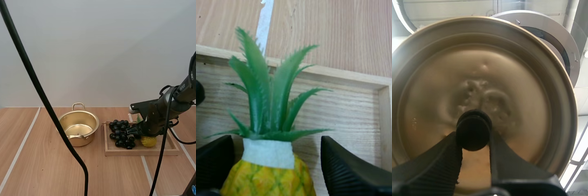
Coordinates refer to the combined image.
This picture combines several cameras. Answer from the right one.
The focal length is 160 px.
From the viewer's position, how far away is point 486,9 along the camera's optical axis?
4.324 feet

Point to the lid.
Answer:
(481,65)

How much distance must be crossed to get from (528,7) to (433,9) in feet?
2.626

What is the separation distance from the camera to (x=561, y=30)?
3.286 ft

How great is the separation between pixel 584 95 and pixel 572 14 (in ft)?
2.257

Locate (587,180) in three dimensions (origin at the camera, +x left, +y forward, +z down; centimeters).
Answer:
(-209.4, 336.8, 179.6)

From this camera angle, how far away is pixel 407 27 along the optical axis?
1410mm

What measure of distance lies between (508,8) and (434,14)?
636 millimetres

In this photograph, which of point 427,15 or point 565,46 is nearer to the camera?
point 565,46

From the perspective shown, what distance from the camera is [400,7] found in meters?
1.308

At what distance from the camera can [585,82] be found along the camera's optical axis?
1302mm

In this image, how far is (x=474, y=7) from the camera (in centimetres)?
131.3

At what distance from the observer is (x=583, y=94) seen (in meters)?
1.276

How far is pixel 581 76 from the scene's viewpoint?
4.258 ft

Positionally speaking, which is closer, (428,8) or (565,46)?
(565,46)

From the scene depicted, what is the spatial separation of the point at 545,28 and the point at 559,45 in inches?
6.29

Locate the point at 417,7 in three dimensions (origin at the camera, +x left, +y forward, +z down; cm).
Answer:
(60.8, 132.5, -76.3)
